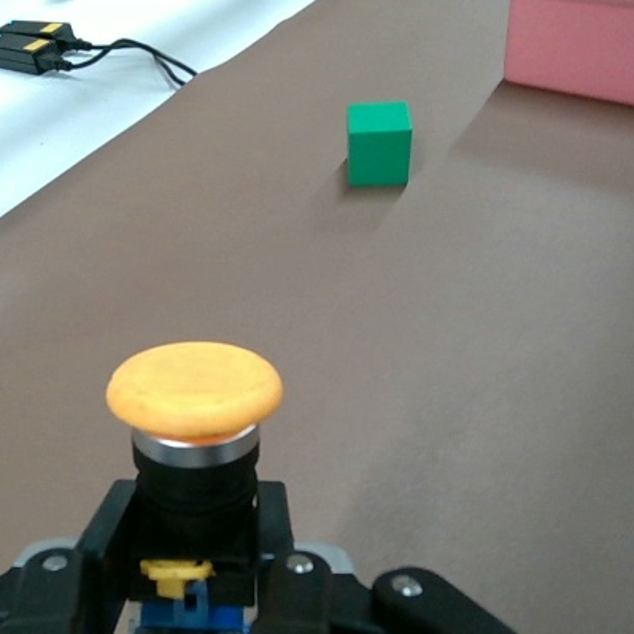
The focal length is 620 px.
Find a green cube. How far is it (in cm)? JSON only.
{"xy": [380, 129], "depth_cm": 47.7}
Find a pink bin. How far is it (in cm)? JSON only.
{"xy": [623, 8], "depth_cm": 50.5}
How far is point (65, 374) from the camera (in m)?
0.397
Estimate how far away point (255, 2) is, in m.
0.884
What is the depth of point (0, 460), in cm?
35.5
